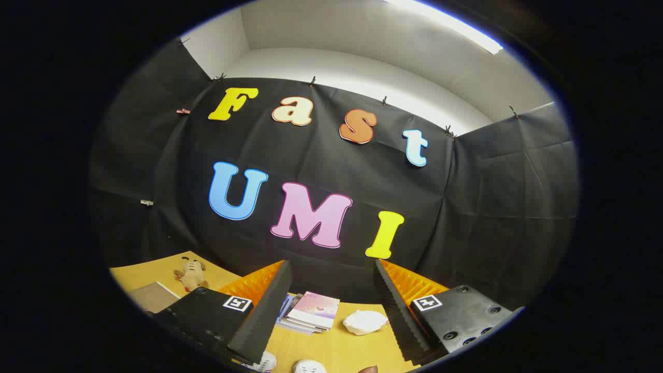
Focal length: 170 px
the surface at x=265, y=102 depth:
86.3 cm
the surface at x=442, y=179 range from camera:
91.5 cm
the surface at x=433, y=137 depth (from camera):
93.6 cm
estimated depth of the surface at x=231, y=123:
83.0 cm
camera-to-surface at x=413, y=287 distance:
8.6 cm
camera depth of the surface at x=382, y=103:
93.5 cm
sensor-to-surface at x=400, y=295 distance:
7.9 cm
